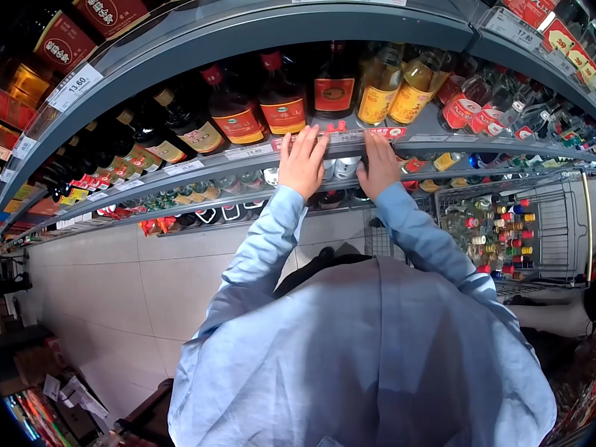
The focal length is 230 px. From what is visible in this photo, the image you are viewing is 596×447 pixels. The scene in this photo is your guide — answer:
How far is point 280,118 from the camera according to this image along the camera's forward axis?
391 millimetres

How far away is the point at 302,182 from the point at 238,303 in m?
0.241

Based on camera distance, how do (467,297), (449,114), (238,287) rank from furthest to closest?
(449,114) → (238,287) → (467,297)

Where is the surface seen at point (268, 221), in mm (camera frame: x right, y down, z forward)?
(-54, -3, 414)

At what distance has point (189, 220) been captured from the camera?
108.4 centimetres

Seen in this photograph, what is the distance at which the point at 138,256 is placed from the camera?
1.380 m

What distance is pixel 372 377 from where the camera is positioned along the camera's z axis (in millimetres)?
162

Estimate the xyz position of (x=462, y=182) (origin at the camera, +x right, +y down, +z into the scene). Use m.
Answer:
(0.865, -0.218, 0.968)

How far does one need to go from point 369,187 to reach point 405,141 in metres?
0.158

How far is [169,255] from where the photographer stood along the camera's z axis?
4.485 ft

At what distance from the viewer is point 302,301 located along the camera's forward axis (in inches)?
8.60

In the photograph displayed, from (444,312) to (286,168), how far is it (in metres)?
0.354

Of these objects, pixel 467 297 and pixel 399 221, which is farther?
pixel 399 221

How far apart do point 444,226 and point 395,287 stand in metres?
0.627

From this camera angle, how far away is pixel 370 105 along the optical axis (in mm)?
381

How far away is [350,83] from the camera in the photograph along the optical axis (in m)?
0.347

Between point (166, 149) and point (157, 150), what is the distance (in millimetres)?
19

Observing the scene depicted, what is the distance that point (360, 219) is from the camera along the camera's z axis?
1.276 metres

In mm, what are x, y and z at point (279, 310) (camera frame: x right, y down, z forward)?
(-18, 85, 212)

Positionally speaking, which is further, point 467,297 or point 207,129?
point 207,129

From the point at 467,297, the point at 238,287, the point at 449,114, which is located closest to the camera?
the point at 467,297

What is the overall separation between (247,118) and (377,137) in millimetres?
248
